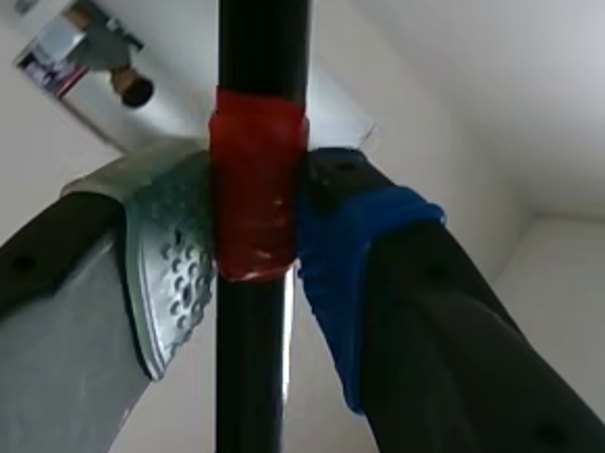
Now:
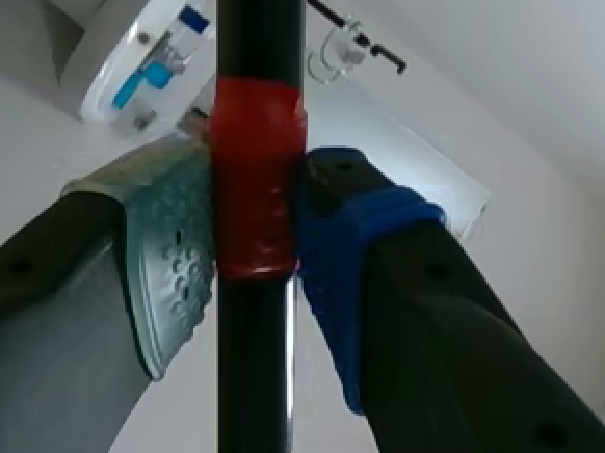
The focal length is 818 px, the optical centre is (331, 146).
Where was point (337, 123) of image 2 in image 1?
hidden
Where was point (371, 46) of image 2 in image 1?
out of view
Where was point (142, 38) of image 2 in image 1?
out of view
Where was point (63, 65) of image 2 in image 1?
out of view
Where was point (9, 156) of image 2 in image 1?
out of view
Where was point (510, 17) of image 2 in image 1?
out of view
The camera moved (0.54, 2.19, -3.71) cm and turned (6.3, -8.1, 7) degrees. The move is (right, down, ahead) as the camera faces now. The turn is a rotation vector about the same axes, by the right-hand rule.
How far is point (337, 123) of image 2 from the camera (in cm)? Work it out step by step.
In image 1: hidden, so can't triangulate
Depth by eye ≈ 255.7 cm
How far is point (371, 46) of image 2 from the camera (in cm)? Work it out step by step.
In image 1: out of view, so can't triangulate
Depth by eye ≈ 174.6 cm
